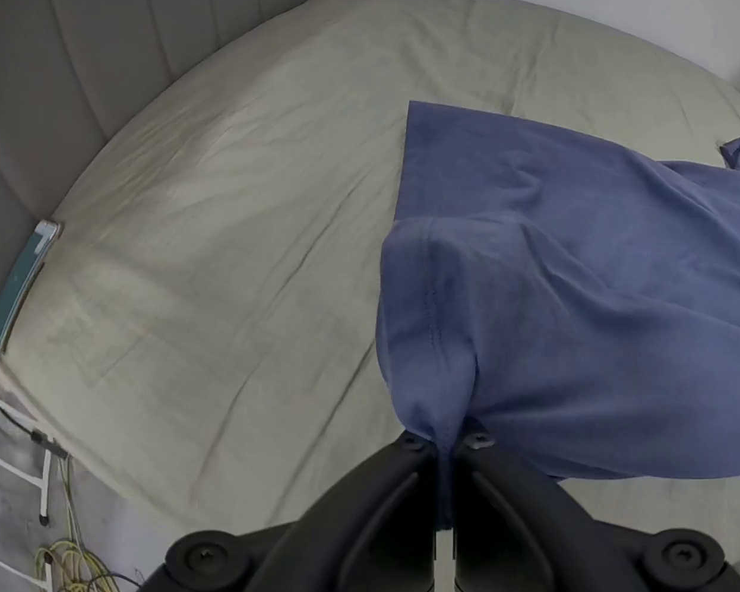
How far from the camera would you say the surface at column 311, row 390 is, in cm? 18.7 cm
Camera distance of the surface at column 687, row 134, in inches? 11.7 in
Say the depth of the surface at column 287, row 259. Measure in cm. 23.4 cm
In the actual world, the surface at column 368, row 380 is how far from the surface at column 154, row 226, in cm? 23.9 cm
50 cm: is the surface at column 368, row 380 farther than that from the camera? no
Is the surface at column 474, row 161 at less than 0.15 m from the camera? no
